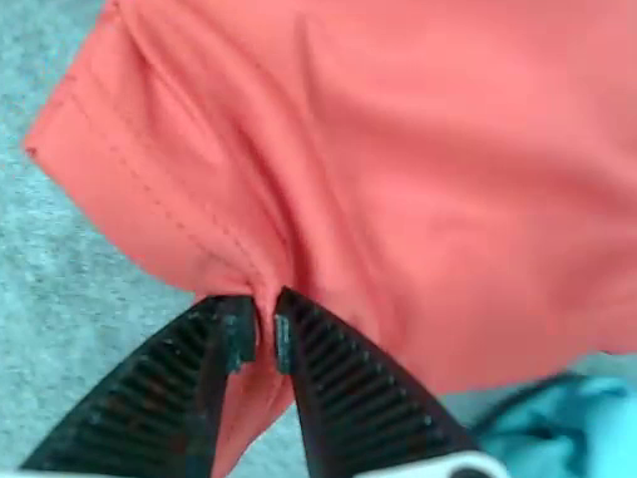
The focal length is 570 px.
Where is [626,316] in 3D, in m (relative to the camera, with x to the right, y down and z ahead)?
(0.093, 0.023, 0.177)

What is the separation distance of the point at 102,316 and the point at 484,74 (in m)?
0.134

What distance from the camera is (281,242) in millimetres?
148

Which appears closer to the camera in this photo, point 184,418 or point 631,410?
point 184,418

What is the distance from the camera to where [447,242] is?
0.164 meters

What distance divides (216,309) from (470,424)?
0.419 feet

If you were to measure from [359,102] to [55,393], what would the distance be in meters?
0.140

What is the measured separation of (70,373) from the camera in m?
0.189

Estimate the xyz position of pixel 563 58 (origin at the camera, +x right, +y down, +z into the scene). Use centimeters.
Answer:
(6.2, -4.6, 14.6)

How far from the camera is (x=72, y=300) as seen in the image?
176 mm

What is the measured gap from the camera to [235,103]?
14.1 centimetres

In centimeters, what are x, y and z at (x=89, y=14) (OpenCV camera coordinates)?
(-5.6, -5.5, 13.6)

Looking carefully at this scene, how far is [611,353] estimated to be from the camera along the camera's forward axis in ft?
0.619

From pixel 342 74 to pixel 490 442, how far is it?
0.134 meters

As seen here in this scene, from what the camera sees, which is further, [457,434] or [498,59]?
[498,59]

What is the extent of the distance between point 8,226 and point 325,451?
12.3cm

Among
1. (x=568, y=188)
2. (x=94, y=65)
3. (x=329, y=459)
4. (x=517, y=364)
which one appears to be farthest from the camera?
(x=517, y=364)

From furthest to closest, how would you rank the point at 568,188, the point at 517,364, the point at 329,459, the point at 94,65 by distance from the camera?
the point at 517,364 → the point at 568,188 → the point at 94,65 → the point at 329,459

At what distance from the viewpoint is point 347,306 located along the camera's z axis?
0.155m

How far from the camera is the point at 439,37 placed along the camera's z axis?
0.466 feet

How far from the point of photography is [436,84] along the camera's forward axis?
145mm

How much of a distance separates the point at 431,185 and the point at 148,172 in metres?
0.076

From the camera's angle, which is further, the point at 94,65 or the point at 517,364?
the point at 517,364
